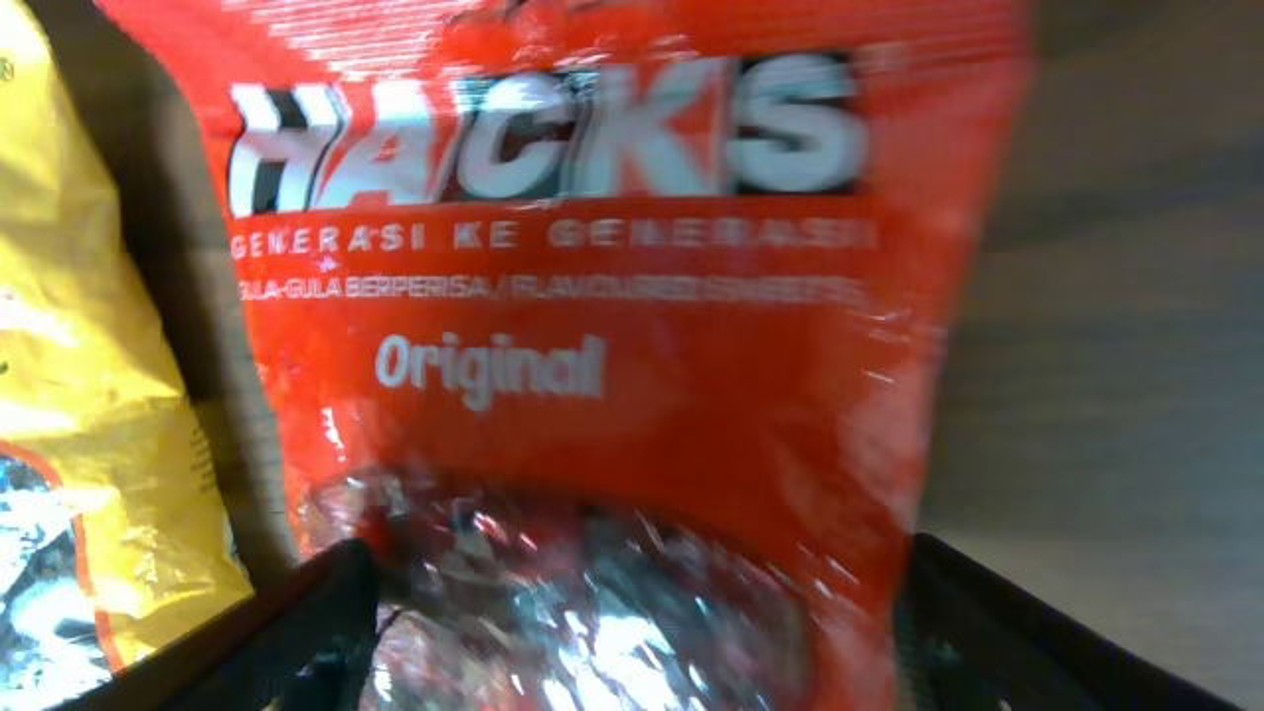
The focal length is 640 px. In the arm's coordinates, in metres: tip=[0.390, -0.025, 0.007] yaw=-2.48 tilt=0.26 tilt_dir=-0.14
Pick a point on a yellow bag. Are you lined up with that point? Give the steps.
Yellow bag: at (121, 571)
Where the gripper would land: (624, 587)
Error right in the picture ≈ -0.092 m
Error up in the picture ≈ -0.009 m (measured parallel to the ground, though from here the point appears above the landing spot)
Picture right, in the arm's axes = (cos(yaw), sin(yaw)) = (cos(-2.48), sin(-2.48)) = (-0.789, -0.614)
Picture up, in the arm's axes = (-sin(yaw), cos(yaw)) = (0.614, -0.789)
Move = error right · picture right + error up · picture up = -0.092 · (-0.789, -0.614) + (-0.009) · (0.614, -0.789) = (0.067, 0.064) m
Target = tip + move = (0.390, -0.025) + (0.067, 0.064) = (0.457, 0.039) m
Distance to move = √(0.067² + 0.064²) = 0.093 m
Lined up (within 0.02 m)? 0.093 ≥ 0.02, so no
